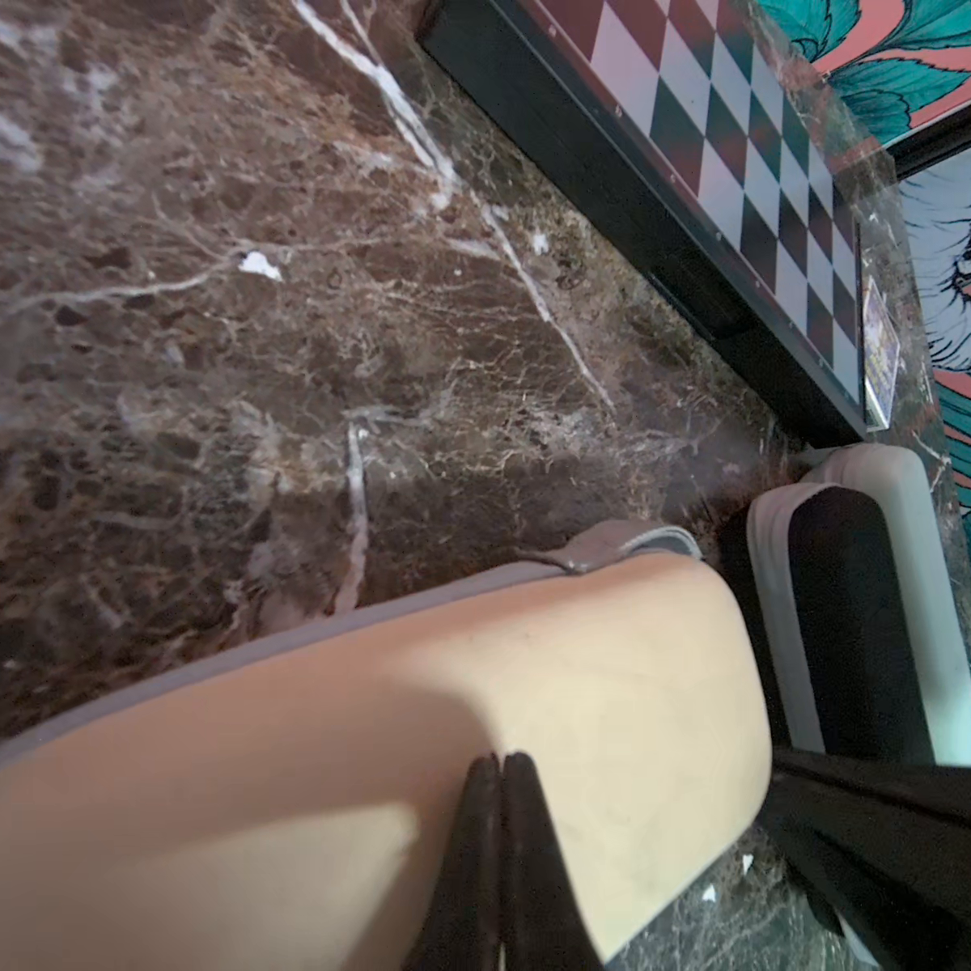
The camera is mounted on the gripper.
the mint sleeve near [920, 588] distance from fingertips: 259 mm
